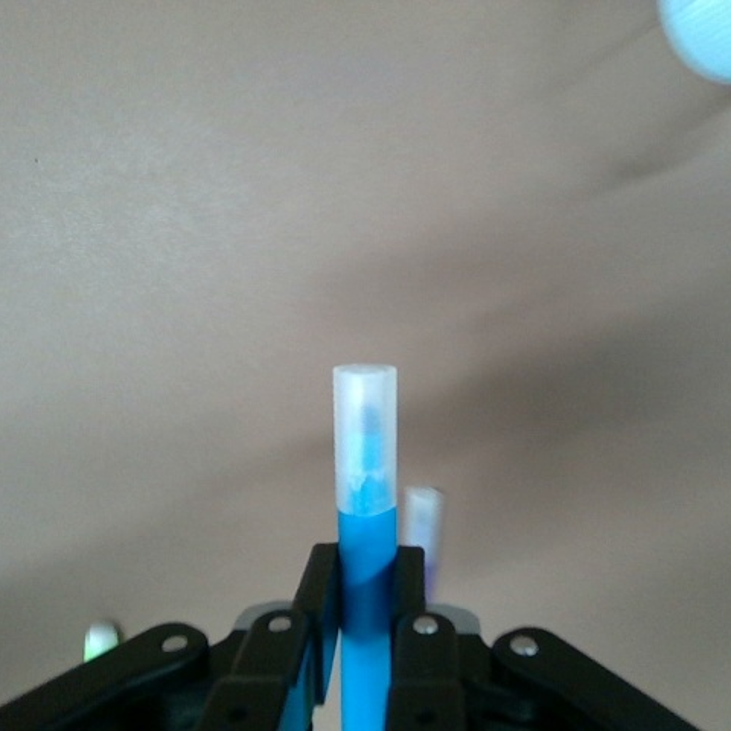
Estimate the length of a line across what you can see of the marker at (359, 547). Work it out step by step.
True span ~ 1.4 cm
Endpoints: (340, 547), (396, 547)
Apparent span = 396 - 340 = 56 px
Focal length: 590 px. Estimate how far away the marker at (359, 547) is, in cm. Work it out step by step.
Distance from the camera = focal length * true span / apparent span = 590 * 1.4 / 56 = 14.8 cm
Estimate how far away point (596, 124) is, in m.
0.261
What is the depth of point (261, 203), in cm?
26.3
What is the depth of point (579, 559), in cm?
31.5
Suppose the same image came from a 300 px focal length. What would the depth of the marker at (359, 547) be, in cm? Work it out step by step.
Distance from the camera = focal length * true span / apparent span = 300 * 1.4 / 56 = 7.5 cm
